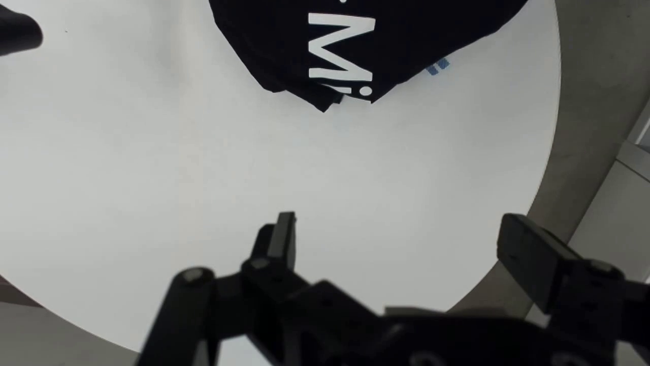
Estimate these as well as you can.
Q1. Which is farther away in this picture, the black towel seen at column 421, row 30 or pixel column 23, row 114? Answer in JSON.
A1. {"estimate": "pixel column 23, row 114"}

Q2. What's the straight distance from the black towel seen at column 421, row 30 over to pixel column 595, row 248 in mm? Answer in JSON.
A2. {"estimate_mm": 1176}

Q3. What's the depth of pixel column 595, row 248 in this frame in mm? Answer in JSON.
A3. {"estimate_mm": 1189}

